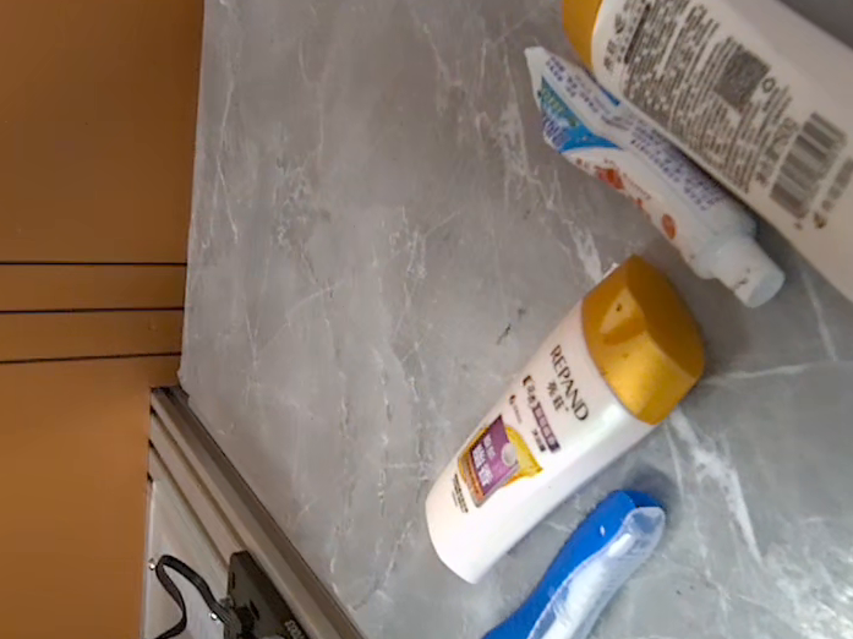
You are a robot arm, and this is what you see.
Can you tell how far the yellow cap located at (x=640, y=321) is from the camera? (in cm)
21.6

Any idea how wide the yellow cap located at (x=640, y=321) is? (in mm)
27

